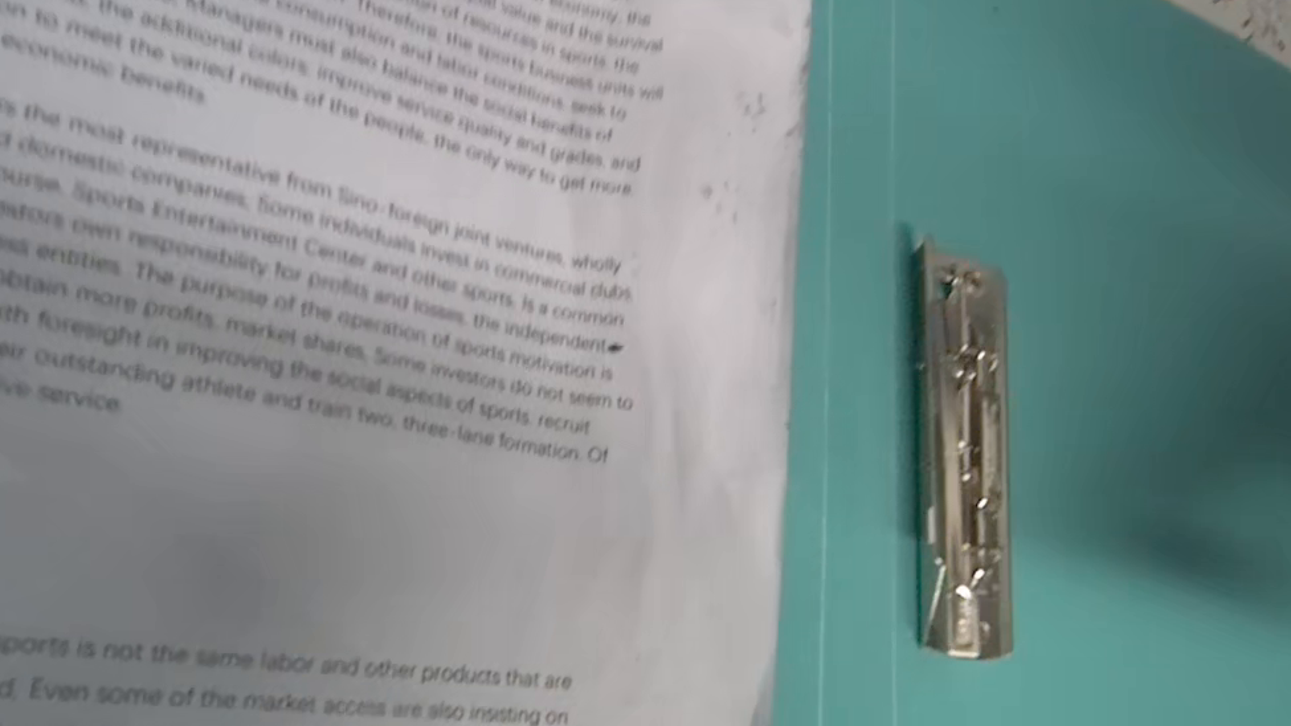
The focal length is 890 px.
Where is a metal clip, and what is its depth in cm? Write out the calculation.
Location: (961, 288)
Endpoints: (961, 258), (968, 658)
Size in the image = √((968 - 961)² + (658 - 258)²) = 400 px
Real size ≈ 9.7 cm
Depth = focal length · real size / size in the image = 890 · 9.7 / 400 = 21.6 cm
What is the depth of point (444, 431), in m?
0.173
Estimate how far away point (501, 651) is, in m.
0.171
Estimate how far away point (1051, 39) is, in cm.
26.9
